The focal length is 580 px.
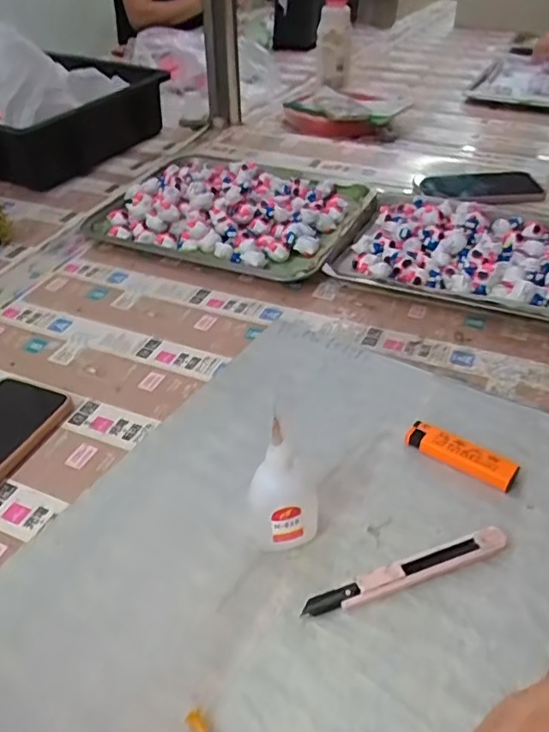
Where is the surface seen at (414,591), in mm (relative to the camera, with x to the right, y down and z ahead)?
(85, 136, 350)

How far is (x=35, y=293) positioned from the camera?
628mm

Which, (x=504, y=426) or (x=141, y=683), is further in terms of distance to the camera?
(x=504, y=426)

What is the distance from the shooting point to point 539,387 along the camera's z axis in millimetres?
488

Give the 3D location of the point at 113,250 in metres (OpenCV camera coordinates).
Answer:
(-0.189, -0.136, 0.682)

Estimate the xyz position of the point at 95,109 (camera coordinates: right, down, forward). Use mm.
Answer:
(-263, -378, 853)

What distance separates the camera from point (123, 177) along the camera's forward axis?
2.818 ft

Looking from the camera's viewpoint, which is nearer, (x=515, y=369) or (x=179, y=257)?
(x=515, y=369)

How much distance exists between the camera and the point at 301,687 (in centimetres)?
31.2

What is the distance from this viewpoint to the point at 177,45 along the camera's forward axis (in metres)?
1.10

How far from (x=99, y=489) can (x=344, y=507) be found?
176mm

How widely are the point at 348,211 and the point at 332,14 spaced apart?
1.871ft

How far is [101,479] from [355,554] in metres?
0.19

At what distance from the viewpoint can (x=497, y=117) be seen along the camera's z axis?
1035 millimetres

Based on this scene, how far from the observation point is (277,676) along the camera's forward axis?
31.6 centimetres

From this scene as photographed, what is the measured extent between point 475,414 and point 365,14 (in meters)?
1.79

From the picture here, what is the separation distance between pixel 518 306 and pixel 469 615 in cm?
30.4

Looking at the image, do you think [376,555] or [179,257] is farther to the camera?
[179,257]

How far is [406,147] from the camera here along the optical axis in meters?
0.92

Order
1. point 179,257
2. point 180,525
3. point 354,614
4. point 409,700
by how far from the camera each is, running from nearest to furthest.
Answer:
point 409,700, point 354,614, point 180,525, point 179,257

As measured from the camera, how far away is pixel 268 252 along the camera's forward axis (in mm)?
651

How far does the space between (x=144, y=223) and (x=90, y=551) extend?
426 millimetres

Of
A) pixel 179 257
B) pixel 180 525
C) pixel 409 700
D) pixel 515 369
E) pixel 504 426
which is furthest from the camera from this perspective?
pixel 179 257
